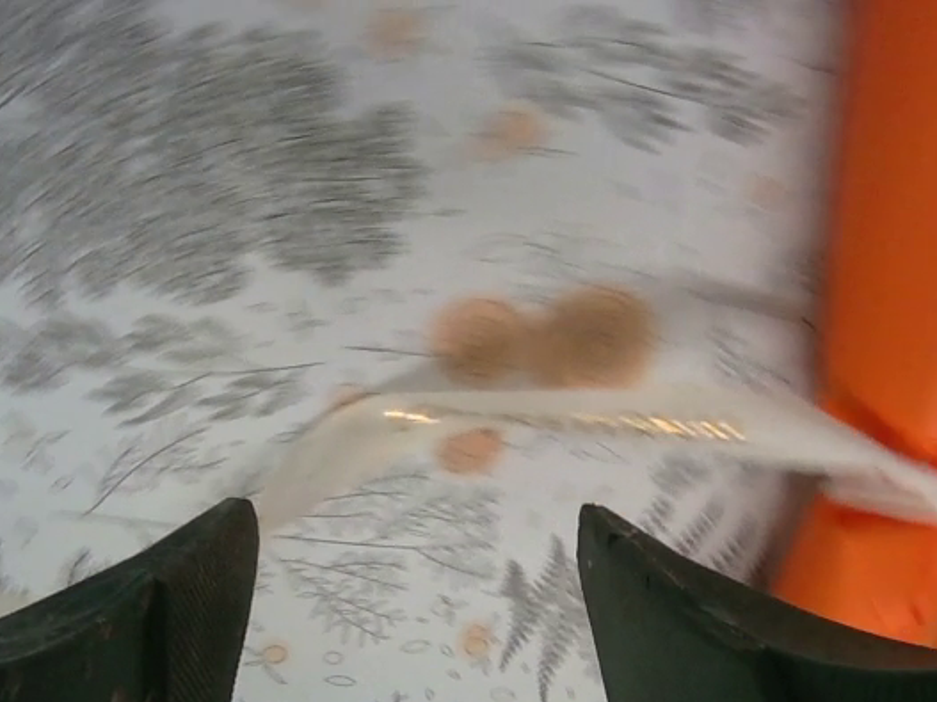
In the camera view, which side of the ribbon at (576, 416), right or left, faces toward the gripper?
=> left
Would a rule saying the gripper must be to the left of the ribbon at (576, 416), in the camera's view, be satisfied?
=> yes
